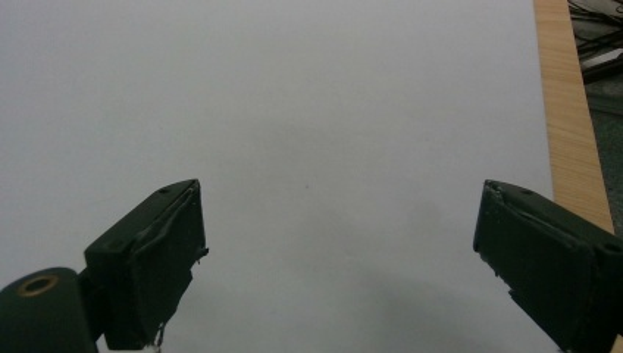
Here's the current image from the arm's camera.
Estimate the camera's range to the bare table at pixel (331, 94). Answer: Looking through the camera, the bare table at pixel (331, 94) is about 193 millimeters away.
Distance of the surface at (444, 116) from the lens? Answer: The surface at (444, 116) is at a depth of 184 millimeters.
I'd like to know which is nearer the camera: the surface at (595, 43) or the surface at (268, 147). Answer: The nearer to the camera, of the surface at (595, 43) and the surface at (268, 147), is the surface at (268, 147).
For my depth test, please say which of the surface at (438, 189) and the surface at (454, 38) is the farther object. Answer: Comparing the surface at (454, 38) and the surface at (438, 189), the more distant object is the surface at (454, 38).
